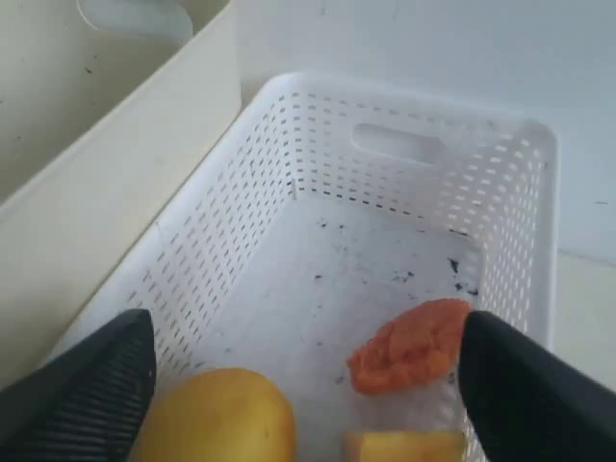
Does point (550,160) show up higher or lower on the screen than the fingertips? Point (550,160) is higher in the photo.
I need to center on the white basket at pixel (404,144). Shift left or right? Right, that's it.
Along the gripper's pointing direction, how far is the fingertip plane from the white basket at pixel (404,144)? The white basket at pixel (404,144) is 15.4 centimeters ahead.
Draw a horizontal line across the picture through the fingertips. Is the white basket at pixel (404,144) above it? Yes.
